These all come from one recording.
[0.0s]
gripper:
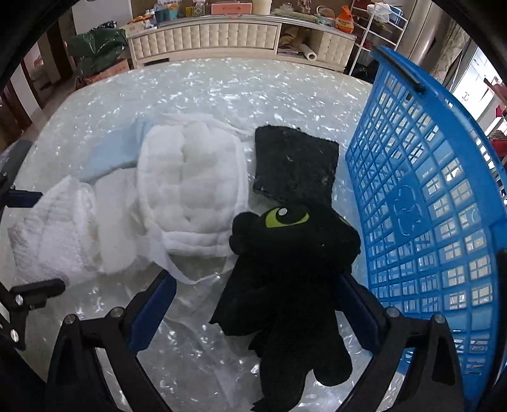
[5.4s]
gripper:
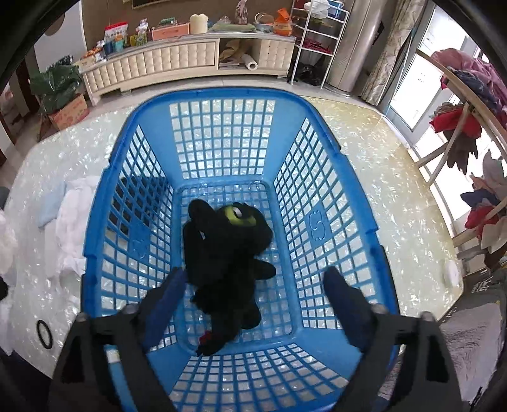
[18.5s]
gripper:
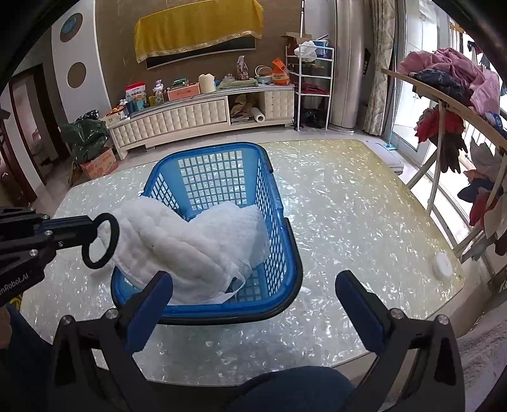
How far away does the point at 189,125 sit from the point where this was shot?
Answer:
approximately 1490 millimeters
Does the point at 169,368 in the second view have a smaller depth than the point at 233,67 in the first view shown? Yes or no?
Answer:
yes
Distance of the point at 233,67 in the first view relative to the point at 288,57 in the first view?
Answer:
approximately 1241 millimeters
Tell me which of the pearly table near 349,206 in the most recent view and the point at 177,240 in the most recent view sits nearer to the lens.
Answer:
the point at 177,240 in the most recent view
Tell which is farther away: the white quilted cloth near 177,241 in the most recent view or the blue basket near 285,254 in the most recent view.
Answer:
the white quilted cloth
